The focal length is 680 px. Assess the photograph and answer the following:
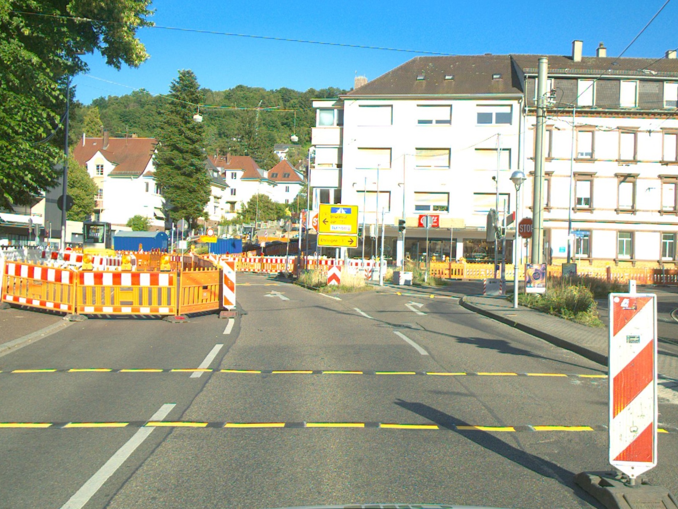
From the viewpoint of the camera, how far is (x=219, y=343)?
11.4 metres

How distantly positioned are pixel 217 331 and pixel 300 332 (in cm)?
161

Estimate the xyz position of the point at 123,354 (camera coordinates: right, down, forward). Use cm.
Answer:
(-317, 140, 1018)

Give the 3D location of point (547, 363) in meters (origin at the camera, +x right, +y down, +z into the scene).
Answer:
(3.04, 1.51, 9.87)

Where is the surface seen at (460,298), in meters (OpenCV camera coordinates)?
(4.45, 1.52, 24.83)

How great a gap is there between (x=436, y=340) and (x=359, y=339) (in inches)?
54.6

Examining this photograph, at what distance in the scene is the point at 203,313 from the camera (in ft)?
56.1

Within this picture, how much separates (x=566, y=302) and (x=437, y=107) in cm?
3353

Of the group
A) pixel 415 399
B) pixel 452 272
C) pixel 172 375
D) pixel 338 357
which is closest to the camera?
pixel 415 399

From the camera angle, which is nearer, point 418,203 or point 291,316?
point 291,316

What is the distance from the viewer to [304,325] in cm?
1456

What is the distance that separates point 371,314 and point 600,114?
3582 cm

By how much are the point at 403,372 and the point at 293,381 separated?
5.09ft

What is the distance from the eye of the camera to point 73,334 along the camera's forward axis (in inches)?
499

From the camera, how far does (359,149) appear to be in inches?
1962

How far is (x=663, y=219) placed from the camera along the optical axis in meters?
46.9

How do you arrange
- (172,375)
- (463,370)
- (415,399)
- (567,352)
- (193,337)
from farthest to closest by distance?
(193,337), (567,352), (463,370), (172,375), (415,399)

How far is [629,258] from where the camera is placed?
46.7 metres

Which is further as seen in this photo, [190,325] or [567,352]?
[190,325]

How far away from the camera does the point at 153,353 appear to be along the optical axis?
33.6ft

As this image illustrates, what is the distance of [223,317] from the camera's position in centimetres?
1601

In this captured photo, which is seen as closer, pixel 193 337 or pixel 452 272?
pixel 193 337

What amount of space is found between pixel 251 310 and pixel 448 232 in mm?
31823
